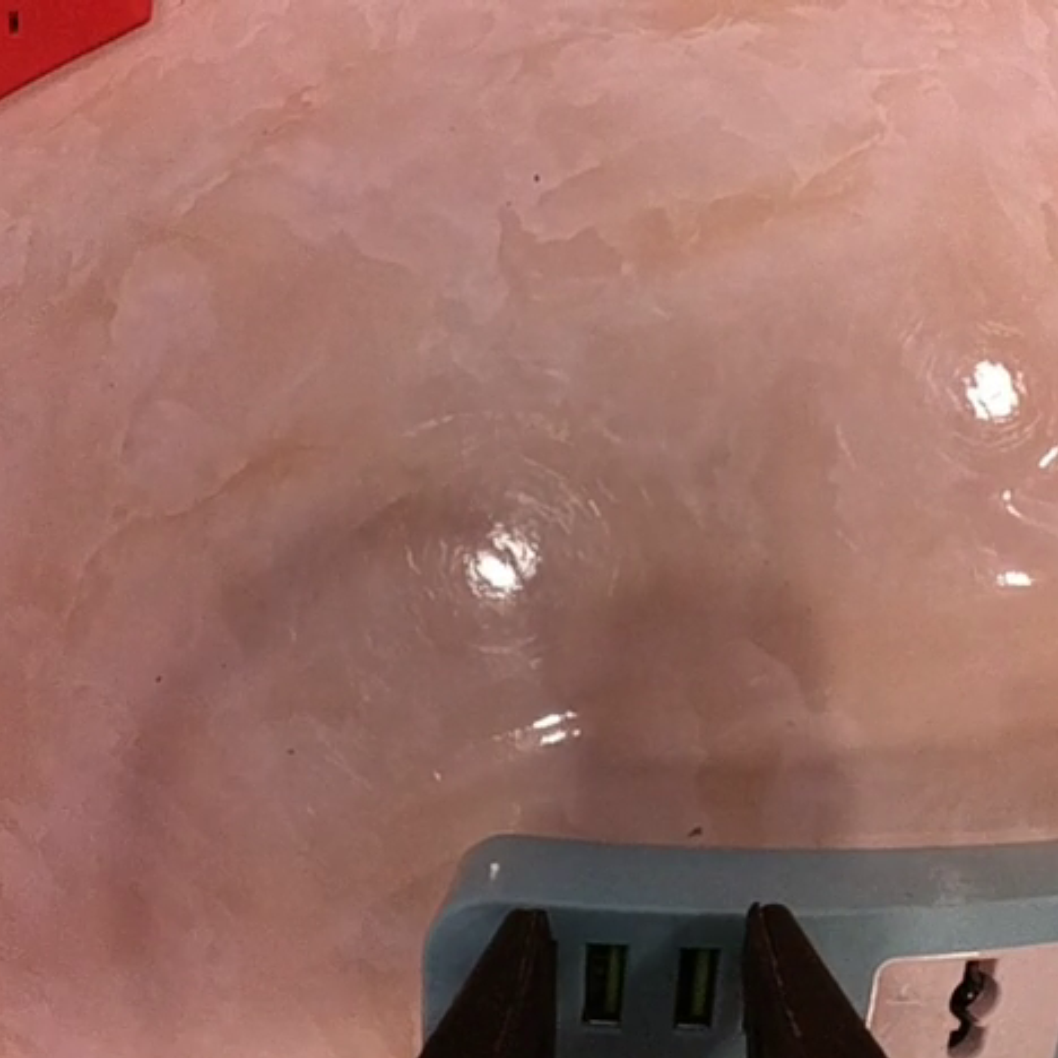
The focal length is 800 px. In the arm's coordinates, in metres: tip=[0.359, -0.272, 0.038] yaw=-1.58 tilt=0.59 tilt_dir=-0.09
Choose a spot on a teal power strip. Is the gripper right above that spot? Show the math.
Teal power strip: at (645, 921)
Spot straight below the gripper: (644, 936)
Gap right in the picture ≈ 0.000 m
Gap up in the picture ≈ 0.002 m
Picture right, in the arm's axes = (cos(yaw), sin(yaw)) = (cos(-1.58), sin(-1.58)) = (-0.009, -1.000)
Picture up, in the arm's axes = (-sin(yaw), cos(yaw)) = (1.000, -0.009)
Move = gap right × picture right + gap up × picture up = 0.000 × (-0.009, -1.000) + 0.002 × (1.000, -0.009) = (0.002, 0.000) m
New position = tip + move = (0.359, -0.272) + (0.002, 0.000) = (0.361, -0.272) m
Length of the move = √(0.002² + 0.000²) = 0.002 m
Lined up (within 0.02 m)? 0.002 < 0.02, so yes
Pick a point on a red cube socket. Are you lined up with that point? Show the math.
Red cube socket: at (32, 32)
Spot straight below the gripper: (644, 936)
Gap right in the picture ≈ -0.138 m
Gap up in the picture ≈ 0.175 m
Picture right, in the arm's axes = (cos(yaw), sin(yaw)) = (cos(-1.58), sin(-1.58)) = (-0.009, -1.000)
Picture up, in the arm's axes = (-sin(yaw), cos(yaw)) = (1.000, -0.009)
Move = gap right × picture right + gap up × picture up = -0.138 × (-0.009, -1.000) + 0.175 × (1.000, -0.009) = (0.176, 0.136) m
New position = tip + move = (0.359, -0.272) + (0.176, 0.136) = (0.535, -0.136) m
Length of the move = √(0.176² + 0.136²) = 0.222 m
Lined up (within 0.02 m)? 0.222 ≥ 0.02, so no
